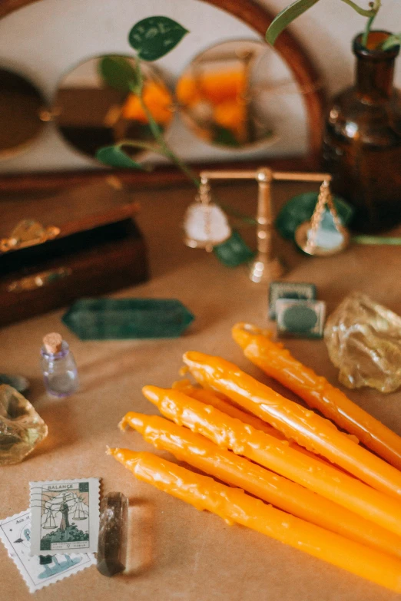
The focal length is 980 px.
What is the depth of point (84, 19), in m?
0.486
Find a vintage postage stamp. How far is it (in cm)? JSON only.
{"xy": [64, 516], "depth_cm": 39.0}
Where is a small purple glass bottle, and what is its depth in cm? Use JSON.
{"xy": [58, 366], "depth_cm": 43.0}
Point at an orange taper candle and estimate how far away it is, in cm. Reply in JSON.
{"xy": [234, 412], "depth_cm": 41.3}
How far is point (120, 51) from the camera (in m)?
0.499
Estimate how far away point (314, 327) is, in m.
0.450
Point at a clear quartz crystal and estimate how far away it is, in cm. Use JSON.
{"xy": [113, 534], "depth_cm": 37.6}
